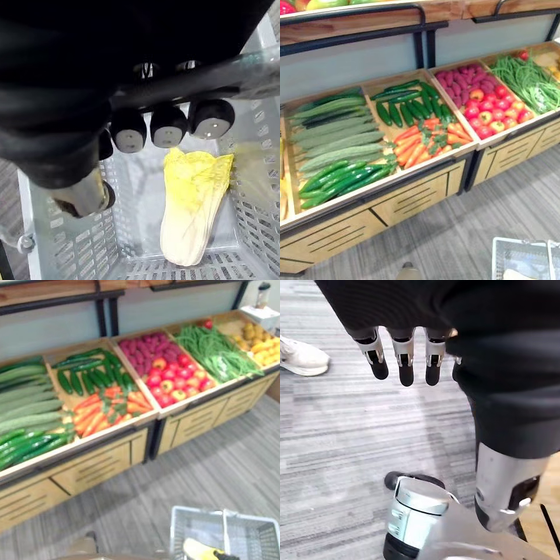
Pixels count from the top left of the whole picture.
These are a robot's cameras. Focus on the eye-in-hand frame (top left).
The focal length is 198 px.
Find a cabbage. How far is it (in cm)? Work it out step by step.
Location: (191, 200)
Opposite edges: (186, 266), (199, 151)
Apparent span = sqrt((199 - 186)^2 + (266 - 151)^2) = 116 px
Actual span ≈ 17.5 cm
Distance = focal length * actual span / apparent span = 198 * 17.5 / 116 = 29.9 cm
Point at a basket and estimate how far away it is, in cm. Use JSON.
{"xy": [64, 254], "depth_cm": 23.0}
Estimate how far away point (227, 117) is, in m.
0.083
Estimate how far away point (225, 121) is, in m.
0.084
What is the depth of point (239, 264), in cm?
27.1
